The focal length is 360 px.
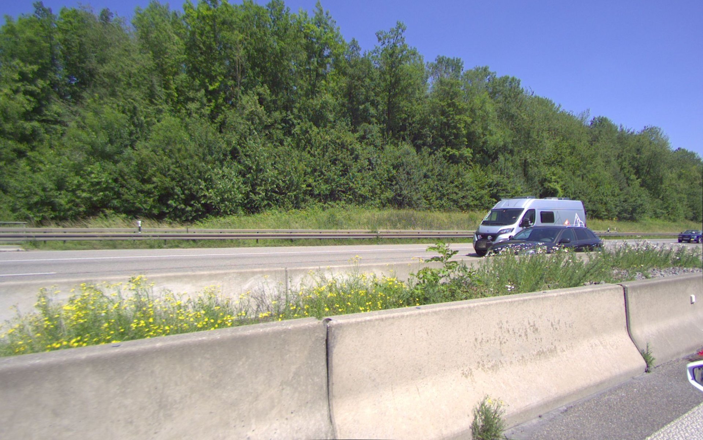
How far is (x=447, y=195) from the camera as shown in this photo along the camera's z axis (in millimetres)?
37991

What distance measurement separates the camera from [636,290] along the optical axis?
4.06 meters

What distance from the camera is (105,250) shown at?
47.0 feet

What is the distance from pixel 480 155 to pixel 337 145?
21524mm

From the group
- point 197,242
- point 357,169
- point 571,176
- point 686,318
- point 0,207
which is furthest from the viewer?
point 571,176

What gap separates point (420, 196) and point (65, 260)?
2847cm

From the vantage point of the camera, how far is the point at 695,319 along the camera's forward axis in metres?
4.68

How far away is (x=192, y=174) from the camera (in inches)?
951

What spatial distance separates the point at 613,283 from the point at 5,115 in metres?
35.8

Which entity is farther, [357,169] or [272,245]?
[357,169]

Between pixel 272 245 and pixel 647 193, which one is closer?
pixel 272 245

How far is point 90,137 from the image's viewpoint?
22820 mm

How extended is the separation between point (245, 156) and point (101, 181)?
956 cm

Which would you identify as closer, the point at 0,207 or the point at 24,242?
the point at 24,242

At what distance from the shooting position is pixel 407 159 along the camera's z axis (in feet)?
114

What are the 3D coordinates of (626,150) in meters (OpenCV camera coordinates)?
(59.71, -15.09, 78.96)

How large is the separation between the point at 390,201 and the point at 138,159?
2055 centimetres

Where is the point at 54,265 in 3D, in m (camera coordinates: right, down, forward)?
(-8.39, 1.14, 10.07)

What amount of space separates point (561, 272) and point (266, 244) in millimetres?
16430

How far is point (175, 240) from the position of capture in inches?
710

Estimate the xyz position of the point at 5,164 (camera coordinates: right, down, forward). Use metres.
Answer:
(-26.33, -4.25, 27.19)

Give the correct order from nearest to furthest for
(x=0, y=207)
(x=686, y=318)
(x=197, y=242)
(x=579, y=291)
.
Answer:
(x=579, y=291)
(x=686, y=318)
(x=197, y=242)
(x=0, y=207)

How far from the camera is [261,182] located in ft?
90.3
